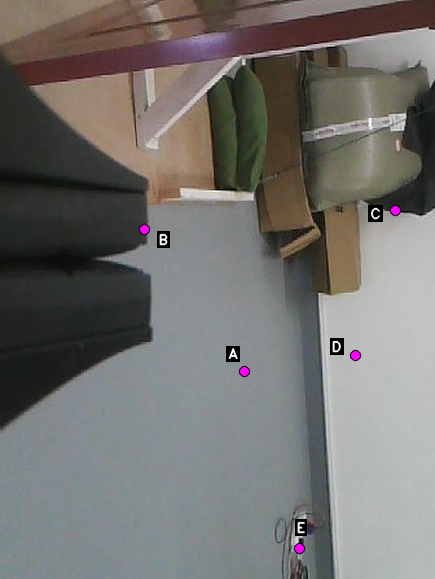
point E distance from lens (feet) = 10.9
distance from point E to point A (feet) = 3.9
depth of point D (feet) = 11.1
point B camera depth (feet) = 0.4
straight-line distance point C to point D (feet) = 2.7
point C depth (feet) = 9.9
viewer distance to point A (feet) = 8.9
